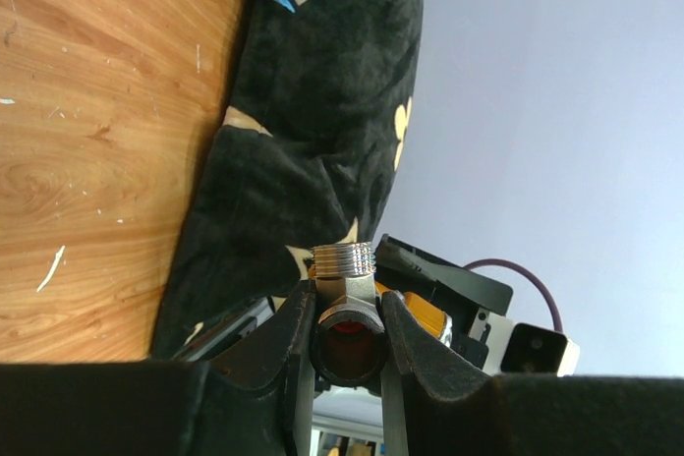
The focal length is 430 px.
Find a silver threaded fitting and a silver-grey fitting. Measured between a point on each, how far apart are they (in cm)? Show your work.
Silver threaded fitting: pixel (343, 260), depth ≈ 12.6 cm
Silver-grey fitting: pixel (349, 338), depth ≈ 11.5 cm
Offset in the image plane ≈ 2.1 cm
Depth offset = 12.6 − 11.5 = 1.1 cm
Distance = √(offset in the image plane² + depth offset²) = √(2.1² + 1.1²) = 2.4 cm
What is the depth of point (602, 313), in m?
0.839
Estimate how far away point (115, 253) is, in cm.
34.1
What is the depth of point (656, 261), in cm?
81.7
